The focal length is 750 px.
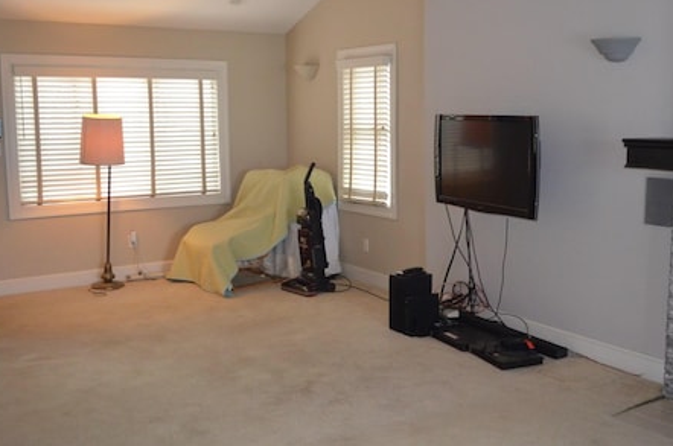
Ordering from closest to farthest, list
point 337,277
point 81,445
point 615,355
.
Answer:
point 81,445 < point 615,355 < point 337,277

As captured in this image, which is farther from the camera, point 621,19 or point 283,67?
point 283,67

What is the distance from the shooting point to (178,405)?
12.9 feet

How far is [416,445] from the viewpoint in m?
3.37

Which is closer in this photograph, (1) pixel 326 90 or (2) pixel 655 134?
(2) pixel 655 134

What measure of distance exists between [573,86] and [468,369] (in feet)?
5.84

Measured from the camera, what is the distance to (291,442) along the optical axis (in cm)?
346

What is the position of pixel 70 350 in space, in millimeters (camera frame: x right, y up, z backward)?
(-1672, -807, -4888)

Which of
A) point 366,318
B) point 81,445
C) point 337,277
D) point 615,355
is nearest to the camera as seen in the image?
point 81,445

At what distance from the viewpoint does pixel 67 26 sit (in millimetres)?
6333

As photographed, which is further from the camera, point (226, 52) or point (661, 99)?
point (226, 52)

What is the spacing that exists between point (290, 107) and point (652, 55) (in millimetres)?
4169

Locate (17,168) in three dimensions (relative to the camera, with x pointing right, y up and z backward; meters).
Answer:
(-2.58, 0.45, -6.28)

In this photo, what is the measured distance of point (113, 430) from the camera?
12.1 ft

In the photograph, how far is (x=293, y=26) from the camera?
283 inches

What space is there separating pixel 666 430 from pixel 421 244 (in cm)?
267

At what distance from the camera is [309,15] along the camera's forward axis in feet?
22.7

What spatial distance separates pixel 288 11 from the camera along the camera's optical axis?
680 centimetres

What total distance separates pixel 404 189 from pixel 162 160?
2345 mm

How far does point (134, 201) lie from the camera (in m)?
6.78

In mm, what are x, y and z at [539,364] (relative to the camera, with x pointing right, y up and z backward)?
(1192, -831, -4326)

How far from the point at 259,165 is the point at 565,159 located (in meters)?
3.67

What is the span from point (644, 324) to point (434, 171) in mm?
1778
